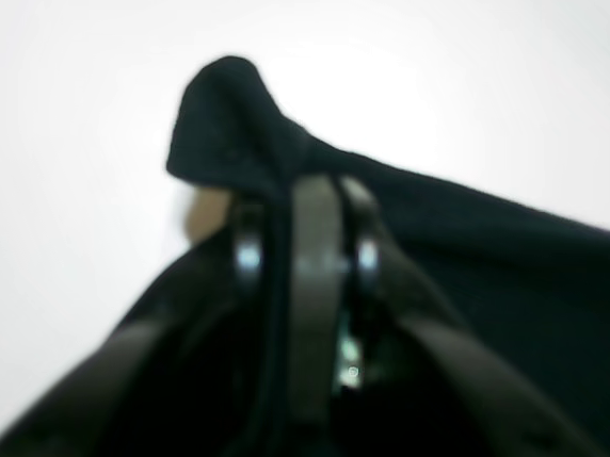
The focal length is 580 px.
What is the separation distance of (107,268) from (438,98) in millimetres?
81

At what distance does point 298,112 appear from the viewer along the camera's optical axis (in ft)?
0.43

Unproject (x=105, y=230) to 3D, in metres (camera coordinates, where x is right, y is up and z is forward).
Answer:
(-0.042, -0.001, 0.119)

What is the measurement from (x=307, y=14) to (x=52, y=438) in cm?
10.8

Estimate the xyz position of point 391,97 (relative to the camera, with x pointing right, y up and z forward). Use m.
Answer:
(0.019, 0.029, 0.131)

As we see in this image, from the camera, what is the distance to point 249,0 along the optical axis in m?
0.14

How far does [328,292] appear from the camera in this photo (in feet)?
0.34

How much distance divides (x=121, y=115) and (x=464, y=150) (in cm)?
7.6

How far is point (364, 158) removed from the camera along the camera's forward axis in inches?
5.07

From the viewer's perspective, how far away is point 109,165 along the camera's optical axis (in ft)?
0.41

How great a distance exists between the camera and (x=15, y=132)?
0.410ft

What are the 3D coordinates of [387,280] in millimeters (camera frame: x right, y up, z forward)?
(13, -9, 95)

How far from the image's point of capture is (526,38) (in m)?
0.14

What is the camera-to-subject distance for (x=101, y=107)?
12.7cm

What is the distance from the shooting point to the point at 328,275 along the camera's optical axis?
0.10m

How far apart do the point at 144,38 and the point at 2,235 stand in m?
0.05

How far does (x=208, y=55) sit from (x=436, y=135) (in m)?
0.05

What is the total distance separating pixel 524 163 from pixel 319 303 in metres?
0.06
